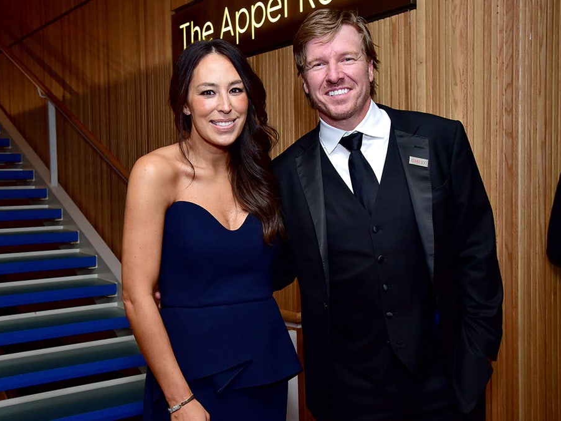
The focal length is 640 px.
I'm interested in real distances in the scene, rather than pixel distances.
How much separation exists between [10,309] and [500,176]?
425 cm

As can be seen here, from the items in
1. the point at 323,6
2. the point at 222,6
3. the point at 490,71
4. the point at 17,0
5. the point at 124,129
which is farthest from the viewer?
the point at 17,0

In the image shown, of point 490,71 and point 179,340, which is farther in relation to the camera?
point 490,71

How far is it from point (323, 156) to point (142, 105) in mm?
3468

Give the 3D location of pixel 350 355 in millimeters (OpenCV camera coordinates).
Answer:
(199, 415, 1853)

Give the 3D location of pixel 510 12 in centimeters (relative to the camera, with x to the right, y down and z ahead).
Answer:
(92, -79, 262)

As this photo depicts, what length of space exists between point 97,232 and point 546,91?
12.5 ft

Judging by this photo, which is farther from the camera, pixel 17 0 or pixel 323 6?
pixel 17 0

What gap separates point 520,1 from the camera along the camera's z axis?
8.62ft

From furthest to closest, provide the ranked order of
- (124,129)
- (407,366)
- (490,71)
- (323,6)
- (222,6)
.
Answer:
(124,129), (222,6), (323,6), (490,71), (407,366)

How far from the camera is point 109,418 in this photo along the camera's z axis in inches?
131

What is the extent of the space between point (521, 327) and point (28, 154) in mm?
4521

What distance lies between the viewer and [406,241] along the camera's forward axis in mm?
1799

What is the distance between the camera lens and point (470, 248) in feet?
6.04

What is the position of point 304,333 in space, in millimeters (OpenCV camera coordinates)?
(72, 373, 1945)

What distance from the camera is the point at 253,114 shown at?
2.03m

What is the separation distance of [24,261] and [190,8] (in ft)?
6.81

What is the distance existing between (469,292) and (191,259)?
2.58ft

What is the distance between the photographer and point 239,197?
1943 mm

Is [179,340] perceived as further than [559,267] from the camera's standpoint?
No

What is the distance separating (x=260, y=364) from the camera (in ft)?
6.13

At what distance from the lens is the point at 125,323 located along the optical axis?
403 cm

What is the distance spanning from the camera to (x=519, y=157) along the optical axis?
2.68m
